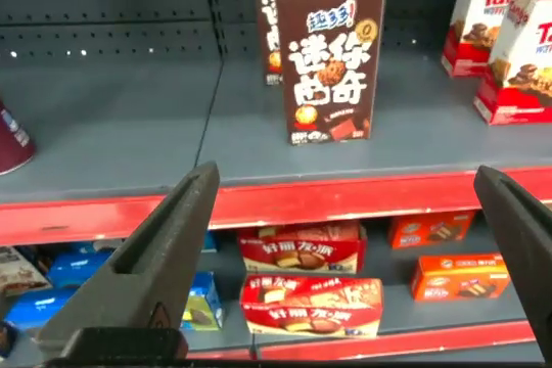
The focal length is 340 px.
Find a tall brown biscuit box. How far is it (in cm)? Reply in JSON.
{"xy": [330, 29], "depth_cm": 28.4}
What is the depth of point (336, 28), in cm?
28.4
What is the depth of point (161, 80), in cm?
47.0
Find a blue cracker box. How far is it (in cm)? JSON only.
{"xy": [202, 311], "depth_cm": 58.0}
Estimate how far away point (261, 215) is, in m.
0.325
